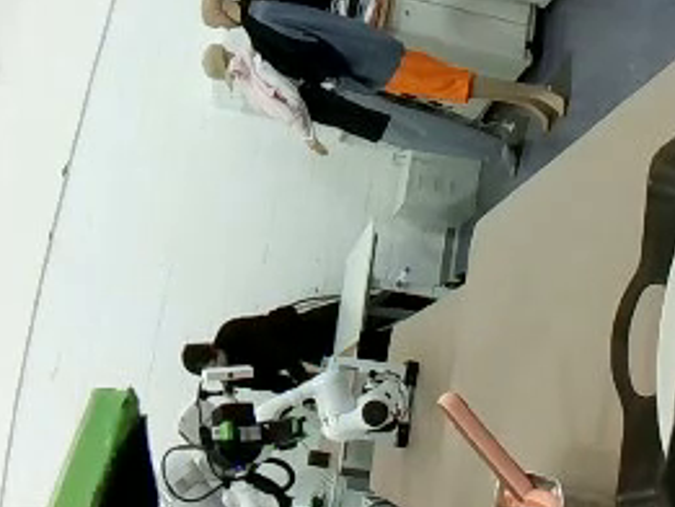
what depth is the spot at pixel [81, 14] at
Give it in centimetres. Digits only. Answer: 491.2
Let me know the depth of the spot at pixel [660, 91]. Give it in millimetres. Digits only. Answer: 763
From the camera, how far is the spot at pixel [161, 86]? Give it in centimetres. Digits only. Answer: 500.6
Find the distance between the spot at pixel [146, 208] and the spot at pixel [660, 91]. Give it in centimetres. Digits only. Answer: 434.8
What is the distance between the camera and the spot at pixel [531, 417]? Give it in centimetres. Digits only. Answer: 96.3
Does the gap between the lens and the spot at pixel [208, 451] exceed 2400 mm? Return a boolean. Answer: False
